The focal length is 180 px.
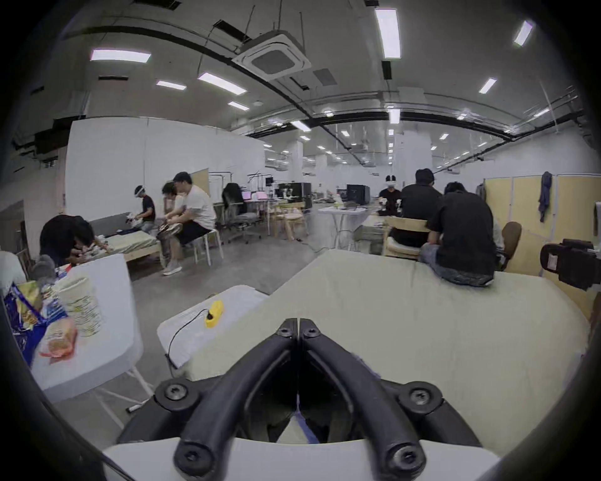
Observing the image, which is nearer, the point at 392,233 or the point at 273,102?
the point at 392,233

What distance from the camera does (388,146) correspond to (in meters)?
6.434

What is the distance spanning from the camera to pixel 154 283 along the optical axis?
1617mm

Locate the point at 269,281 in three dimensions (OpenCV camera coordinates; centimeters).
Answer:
(-32.5, 41.9, 180.1)

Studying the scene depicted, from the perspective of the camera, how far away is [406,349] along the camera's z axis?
15.40 inches

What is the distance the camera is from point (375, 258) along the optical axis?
1072 mm

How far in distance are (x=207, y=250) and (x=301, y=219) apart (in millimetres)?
1973

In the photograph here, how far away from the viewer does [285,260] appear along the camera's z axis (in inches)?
92.85

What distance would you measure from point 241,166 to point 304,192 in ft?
8.536

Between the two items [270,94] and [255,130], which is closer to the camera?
[270,94]

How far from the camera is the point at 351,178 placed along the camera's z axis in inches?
307.50

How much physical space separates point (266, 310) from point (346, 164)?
27.652ft

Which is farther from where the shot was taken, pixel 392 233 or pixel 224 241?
pixel 224 241

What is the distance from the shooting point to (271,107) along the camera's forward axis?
6.117 metres

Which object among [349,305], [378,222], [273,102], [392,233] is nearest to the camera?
[349,305]

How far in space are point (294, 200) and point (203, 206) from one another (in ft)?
15.630

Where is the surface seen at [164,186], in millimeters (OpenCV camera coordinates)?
(-2090, -843, 2134)

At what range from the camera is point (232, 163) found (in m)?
5.040

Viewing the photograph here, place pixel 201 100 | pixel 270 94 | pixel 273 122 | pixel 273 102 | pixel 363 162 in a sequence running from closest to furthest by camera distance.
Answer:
pixel 201 100, pixel 270 94, pixel 273 102, pixel 273 122, pixel 363 162

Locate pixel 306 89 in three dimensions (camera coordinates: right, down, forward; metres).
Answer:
(0.225, -6.027, 5.365)

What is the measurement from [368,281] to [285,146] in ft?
26.550

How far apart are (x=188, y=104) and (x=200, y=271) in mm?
5840

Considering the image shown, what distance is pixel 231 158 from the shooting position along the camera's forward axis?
16.339 ft
